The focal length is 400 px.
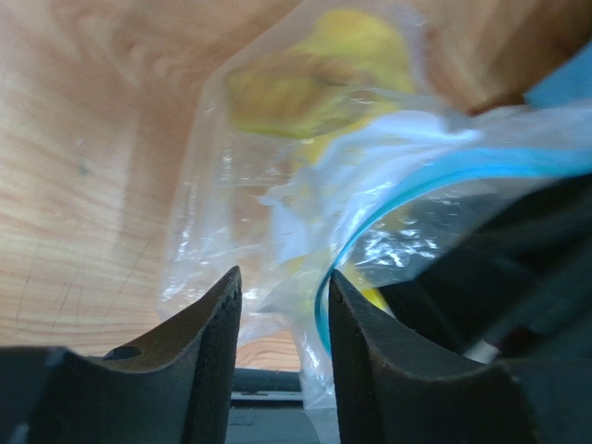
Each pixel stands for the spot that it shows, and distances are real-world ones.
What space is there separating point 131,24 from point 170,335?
15.4cm

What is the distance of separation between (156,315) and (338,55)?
192 millimetres

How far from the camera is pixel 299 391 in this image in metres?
0.38

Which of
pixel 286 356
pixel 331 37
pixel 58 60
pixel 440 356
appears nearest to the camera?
pixel 440 356

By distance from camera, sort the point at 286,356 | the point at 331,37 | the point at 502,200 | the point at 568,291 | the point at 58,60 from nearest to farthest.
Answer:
1. the point at 568,291
2. the point at 58,60
3. the point at 502,200
4. the point at 331,37
5. the point at 286,356

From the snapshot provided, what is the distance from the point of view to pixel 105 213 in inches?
8.08

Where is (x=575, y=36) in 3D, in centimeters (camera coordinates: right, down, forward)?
(24.8, -16.5, 35.9)

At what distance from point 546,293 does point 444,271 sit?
1.70 inches

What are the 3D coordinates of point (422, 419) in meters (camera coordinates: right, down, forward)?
(0.016, 0.026, 0.052)

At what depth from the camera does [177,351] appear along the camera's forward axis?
0.07m

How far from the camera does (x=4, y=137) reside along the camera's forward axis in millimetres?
168

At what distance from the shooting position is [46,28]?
0.16 m

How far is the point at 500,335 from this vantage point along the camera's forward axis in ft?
0.50

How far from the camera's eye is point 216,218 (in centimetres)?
23.8

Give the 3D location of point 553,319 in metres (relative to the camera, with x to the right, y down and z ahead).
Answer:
(0.092, 0.035, 0.144)

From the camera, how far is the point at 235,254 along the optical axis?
0.25m

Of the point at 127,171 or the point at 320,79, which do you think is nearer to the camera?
the point at 127,171

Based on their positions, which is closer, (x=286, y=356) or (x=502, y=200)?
(x=502, y=200)

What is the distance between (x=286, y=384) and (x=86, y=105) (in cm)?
28.1

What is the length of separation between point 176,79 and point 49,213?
0.294ft

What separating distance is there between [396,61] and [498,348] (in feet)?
0.61

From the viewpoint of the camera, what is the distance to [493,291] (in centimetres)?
15.8

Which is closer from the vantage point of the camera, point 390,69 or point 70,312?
point 70,312
